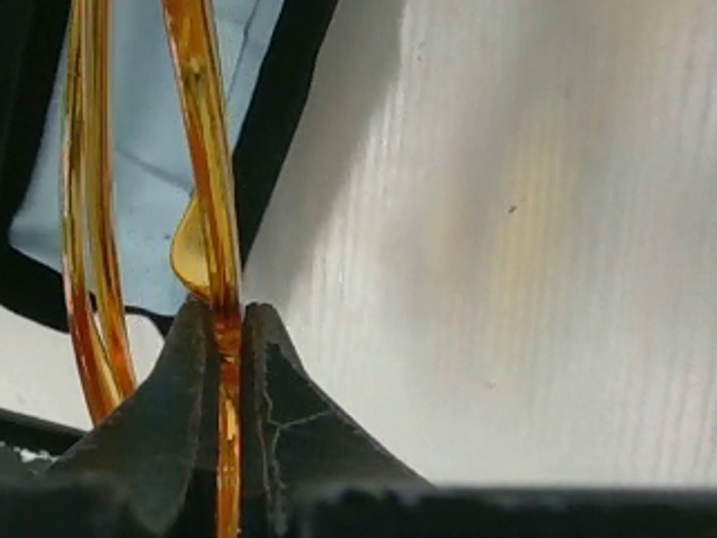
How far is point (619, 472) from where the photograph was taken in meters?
0.26

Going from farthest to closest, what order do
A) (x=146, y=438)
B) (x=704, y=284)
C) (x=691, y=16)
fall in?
1. (x=704, y=284)
2. (x=691, y=16)
3. (x=146, y=438)

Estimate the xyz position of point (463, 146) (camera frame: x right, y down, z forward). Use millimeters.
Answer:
(28, -34, 244)

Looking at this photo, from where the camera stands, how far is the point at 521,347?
0.26m

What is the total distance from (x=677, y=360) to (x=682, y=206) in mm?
43

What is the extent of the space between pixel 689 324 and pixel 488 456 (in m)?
0.07

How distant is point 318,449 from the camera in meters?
0.09

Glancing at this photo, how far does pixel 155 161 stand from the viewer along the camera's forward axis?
0.830 feet

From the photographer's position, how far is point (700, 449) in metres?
0.25

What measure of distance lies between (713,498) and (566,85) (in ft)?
0.67

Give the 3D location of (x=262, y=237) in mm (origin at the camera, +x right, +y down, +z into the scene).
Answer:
(-30, -10, 272)

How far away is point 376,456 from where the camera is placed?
86 mm

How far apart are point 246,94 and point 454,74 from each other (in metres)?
0.06

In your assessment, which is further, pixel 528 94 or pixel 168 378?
pixel 528 94

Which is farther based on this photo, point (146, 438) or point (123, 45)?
point (123, 45)

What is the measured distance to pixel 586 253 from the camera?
244 millimetres

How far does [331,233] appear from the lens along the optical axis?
0.866 ft

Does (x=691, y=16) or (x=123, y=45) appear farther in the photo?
(x=123, y=45)

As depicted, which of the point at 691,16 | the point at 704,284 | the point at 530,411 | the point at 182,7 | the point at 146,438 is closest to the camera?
the point at 146,438

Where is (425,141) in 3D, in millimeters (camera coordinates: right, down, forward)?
(18, -36, 246)

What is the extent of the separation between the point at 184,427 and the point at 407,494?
2.36 inches

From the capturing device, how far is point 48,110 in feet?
0.83

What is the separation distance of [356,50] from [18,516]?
0.22 metres
